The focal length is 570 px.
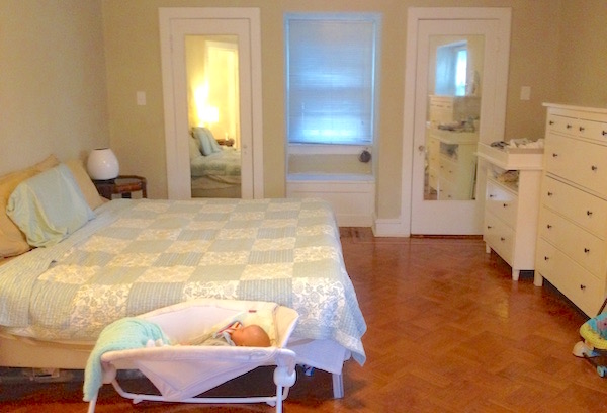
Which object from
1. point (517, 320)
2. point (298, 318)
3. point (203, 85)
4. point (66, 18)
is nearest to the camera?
point (298, 318)

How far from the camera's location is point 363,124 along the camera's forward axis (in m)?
6.04

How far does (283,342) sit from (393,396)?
822 millimetres

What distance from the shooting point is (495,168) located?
4.55 meters

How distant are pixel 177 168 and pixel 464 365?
3.22m

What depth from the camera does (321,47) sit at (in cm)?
585

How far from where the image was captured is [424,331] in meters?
3.31

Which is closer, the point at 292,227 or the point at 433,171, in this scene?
the point at 292,227

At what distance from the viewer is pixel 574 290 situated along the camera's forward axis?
3459mm

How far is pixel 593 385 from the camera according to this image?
2732mm

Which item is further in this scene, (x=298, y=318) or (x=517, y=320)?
(x=517, y=320)

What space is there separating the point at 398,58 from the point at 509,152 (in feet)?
4.93

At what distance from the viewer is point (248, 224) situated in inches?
137

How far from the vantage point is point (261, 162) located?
203 inches

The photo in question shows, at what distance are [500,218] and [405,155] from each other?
1108 mm

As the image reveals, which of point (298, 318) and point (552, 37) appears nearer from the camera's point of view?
point (298, 318)

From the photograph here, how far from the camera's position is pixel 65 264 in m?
2.74

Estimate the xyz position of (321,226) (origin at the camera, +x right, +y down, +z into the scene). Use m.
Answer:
(0.10, 0.12, 3.32)

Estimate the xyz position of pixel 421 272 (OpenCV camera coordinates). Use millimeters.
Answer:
(898, 505, 4316)

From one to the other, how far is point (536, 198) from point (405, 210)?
142 centimetres

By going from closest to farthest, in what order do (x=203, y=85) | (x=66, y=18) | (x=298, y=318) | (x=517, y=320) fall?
1. (x=298, y=318)
2. (x=517, y=320)
3. (x=66, y=18)
4. (x=203, y=85)

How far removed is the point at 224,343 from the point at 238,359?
0.81 feet

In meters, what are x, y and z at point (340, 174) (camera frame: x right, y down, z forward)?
(0.39, -0.34, 6.02)
